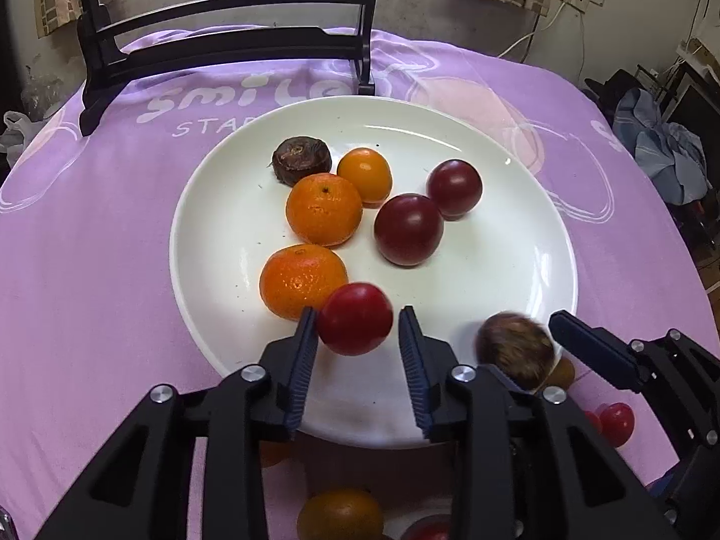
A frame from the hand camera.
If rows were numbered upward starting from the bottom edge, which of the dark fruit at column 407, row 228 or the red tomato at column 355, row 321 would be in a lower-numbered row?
the red tomato
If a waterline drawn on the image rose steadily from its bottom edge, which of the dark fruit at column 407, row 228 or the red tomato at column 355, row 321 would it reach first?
the red tomato
